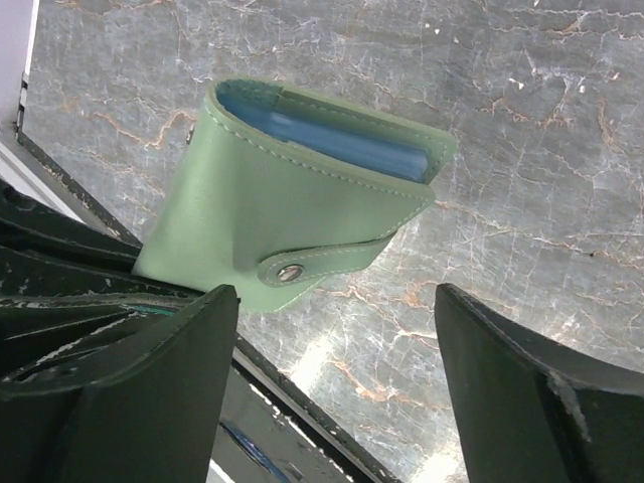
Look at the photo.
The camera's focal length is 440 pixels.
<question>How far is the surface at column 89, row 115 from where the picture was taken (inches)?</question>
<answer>Roughly 17.6 in.</answer>
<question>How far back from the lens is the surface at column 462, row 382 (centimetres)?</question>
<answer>Its depth is about 11.5 cm.</answer>
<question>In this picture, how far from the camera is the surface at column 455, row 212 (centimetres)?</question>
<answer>Maybe 27.7 cm.</answer>
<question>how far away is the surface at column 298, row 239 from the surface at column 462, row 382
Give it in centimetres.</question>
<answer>Approximately 6.5 cm.</answer>
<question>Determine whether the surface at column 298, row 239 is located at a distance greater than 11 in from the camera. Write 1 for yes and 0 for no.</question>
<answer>0</answer>
